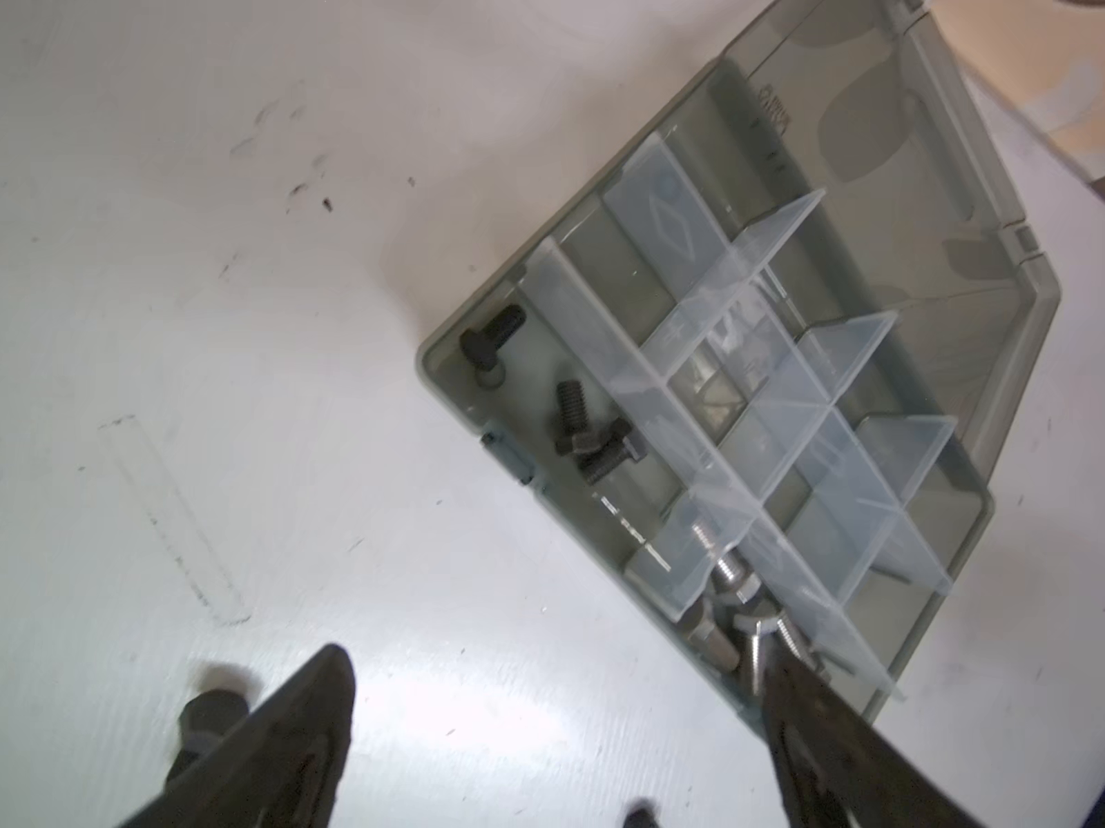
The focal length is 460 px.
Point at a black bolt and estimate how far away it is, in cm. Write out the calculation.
Pixel: (480, 343)
Edge pixels: (466, 357), (523, 324)
Apparent size = √((523 − 466)² + (357 − 324)²) = 66 px
Actual size ≈ 3.1 cm
Depth = focal length × actual size ÷ apparent size = 460 × 3.1 ÷ 66 = 21.6 cm
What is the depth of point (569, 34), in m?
0.24
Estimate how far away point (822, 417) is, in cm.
22.2
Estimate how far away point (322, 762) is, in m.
0.08
